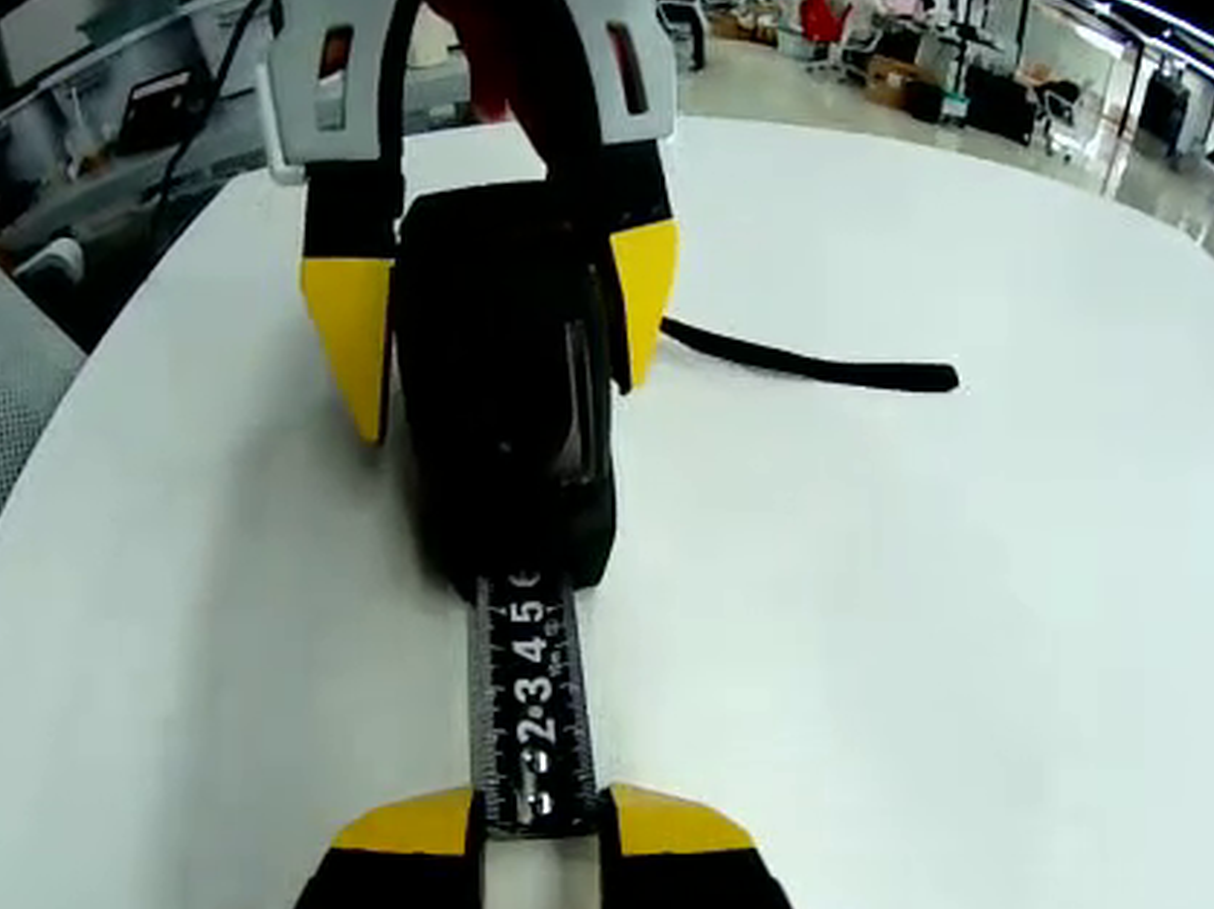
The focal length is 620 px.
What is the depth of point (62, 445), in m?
0.215
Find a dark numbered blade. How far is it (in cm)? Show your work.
Pixel: (530, 742)
Endpoints: (474, 707), (585, 707)
Span in the image = 585 - 474 = 111 px
Actual span ≈ 2.4 cm
Distance = focal length * actual span / span in the image = 620 * 2.4 / 111 = 13.4 cm
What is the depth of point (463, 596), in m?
0.160
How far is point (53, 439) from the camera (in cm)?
21.9
